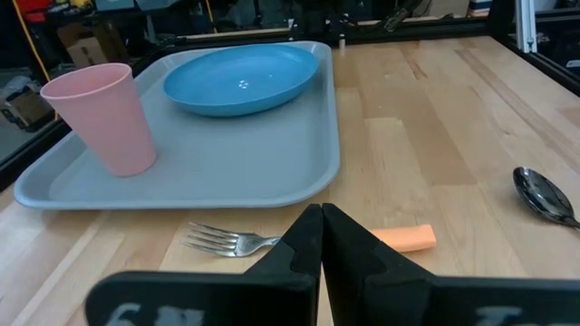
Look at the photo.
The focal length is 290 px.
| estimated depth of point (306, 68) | 46.2 centimeters |
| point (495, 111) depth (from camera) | 36.2 centimeters |
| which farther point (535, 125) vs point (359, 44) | point (359, 44) |
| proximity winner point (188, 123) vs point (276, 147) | point (276, 147) |
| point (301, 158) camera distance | 32.9 centimeters |
